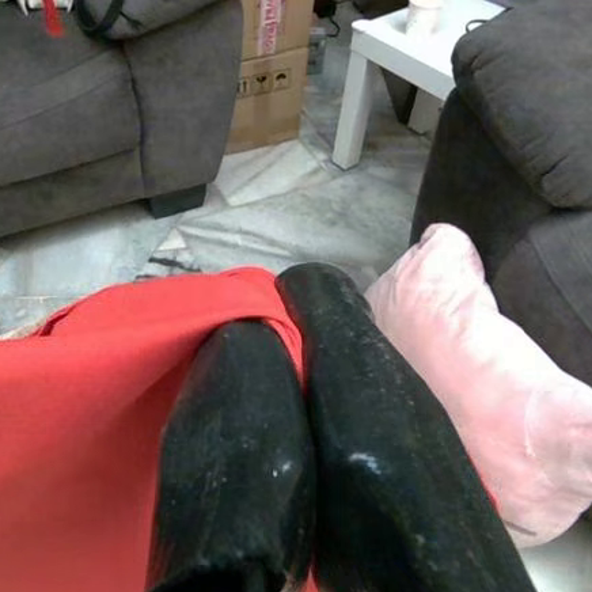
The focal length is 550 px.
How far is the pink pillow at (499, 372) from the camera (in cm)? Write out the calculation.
True size ~ 38.8 cm
Endpoints: (416, 246), (587, 506)
Size in the image = sqrt((587 - 416)**2 + (506 - 246)**2) = 311 px
Depth = focal length * true size / size in the image = 550 * 38.8 / 311 = 68.6 cm
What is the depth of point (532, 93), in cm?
62.7
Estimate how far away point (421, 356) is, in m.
0.744
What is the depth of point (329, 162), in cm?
140.2
